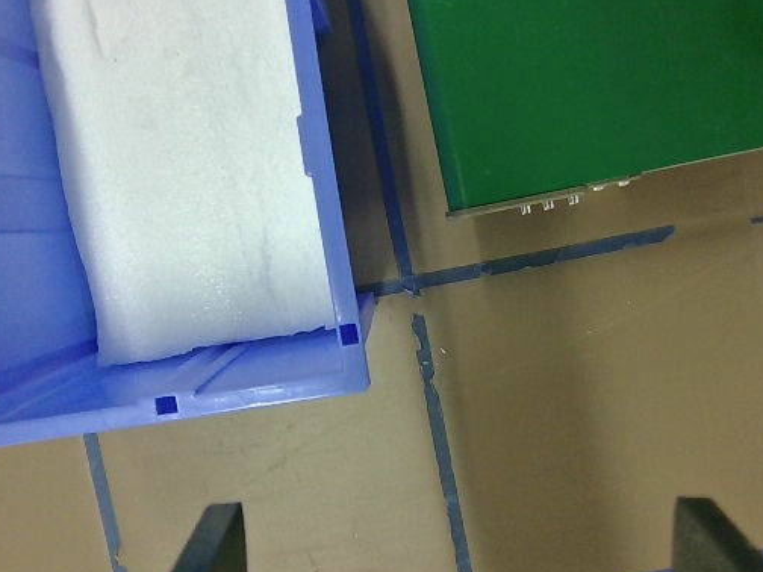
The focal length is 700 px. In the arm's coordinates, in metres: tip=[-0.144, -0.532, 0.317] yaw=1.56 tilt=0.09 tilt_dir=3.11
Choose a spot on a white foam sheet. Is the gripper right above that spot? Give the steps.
White foam sheet: pixel (168, 59)
Going straight down, the gripper lands at: (420, 338)
Gap right in the image ≈ -0.157 m
Gap up in the image ≈ 0.184 m
Image right, in the arm's axes = (cos(yaw), sin(yaw)) = (cos(1.56), sin(1.56)) = (0.011, 1.000)
Image up, in the arm's axes = (-sin(yaw), cos(yaw)) = (-1.000, 0.011)
Move = gap right × image right + gap up × image up = -0.157 × (0.011, 1.000) + 0.184 × (-1.000, 0.011) = (-0.186, -0.155) m
New position = tip + move = (-0.144, -0.532) + (-0.186, -0.155) = (-0.330, -0.687) m
Length of the move = √((-0.186)² + (-0.155)²) = 0.242 m
Lined up (within 0.02 m)? 0.242 ≥ 0.02, so no
